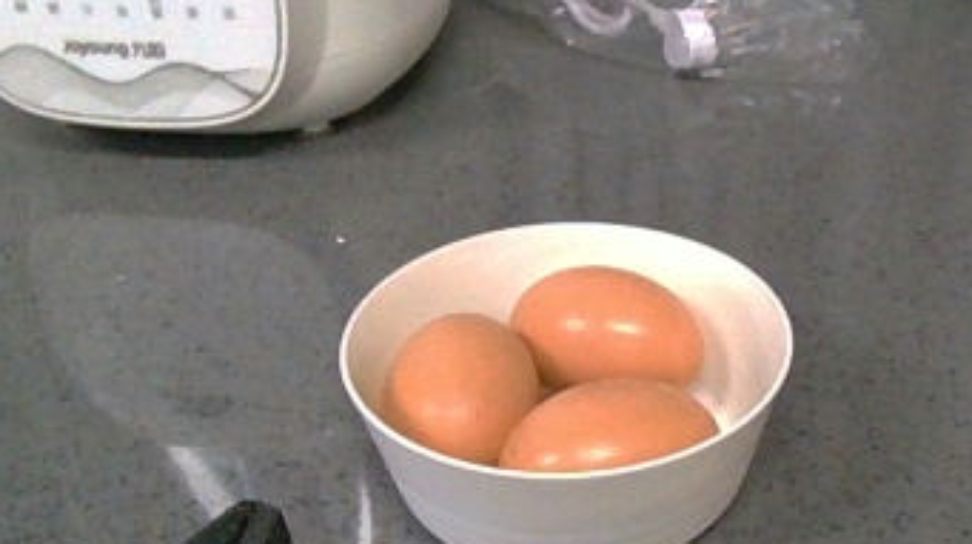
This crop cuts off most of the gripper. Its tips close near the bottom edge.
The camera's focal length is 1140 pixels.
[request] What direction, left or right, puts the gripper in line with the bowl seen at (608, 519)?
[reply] left
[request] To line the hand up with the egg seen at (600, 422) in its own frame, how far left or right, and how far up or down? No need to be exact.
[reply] 2 cm left, 10 cm down
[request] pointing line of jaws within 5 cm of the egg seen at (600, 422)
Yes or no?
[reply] no
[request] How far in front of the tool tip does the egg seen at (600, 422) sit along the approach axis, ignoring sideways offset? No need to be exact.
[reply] about 14 cm
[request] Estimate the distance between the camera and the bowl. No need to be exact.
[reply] about 27 cm
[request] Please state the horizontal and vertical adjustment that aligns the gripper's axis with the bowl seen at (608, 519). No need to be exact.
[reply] 2 cm left, 11 cm down
